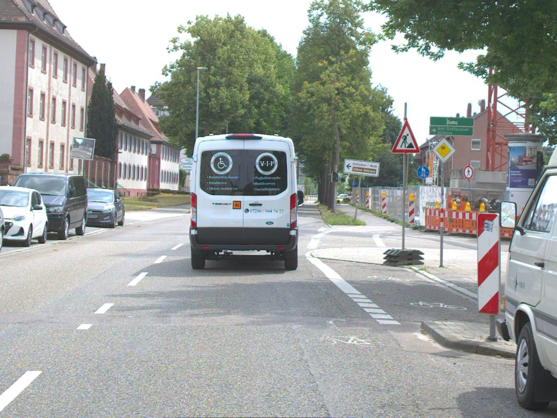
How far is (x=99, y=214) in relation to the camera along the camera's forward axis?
148ft

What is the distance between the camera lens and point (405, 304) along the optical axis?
1667 centimetres

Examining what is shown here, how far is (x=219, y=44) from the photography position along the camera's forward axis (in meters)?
76.6

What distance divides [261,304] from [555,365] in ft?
25.5

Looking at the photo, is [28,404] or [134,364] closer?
[28,404]

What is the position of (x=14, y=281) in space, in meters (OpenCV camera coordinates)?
(-4.22, 1.15, 18.94)

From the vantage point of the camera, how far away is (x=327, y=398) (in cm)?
888

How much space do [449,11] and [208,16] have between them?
195 ft

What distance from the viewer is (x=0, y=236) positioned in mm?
26147

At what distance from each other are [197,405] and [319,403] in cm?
89

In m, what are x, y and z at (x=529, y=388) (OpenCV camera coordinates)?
(1.82, 1.29, 8.70)

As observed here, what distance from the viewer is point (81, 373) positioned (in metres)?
9.91

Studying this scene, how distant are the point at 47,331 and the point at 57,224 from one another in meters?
20.5

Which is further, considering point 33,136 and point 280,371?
point 33,136

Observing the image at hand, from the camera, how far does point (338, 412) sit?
27.2 ft

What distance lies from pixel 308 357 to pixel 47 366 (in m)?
2.41

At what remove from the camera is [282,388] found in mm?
9231

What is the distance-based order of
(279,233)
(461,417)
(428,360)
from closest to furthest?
1. (461,417)
2. (428,360)
3. (279,233)

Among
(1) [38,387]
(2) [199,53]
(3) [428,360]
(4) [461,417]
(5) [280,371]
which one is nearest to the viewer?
(4) [461,417]

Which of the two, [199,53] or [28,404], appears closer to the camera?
[28,404]

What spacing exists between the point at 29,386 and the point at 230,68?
67703 millimetres

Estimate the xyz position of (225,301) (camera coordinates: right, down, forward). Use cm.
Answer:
(-72, 124, 1600)

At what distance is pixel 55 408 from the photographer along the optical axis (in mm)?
8283
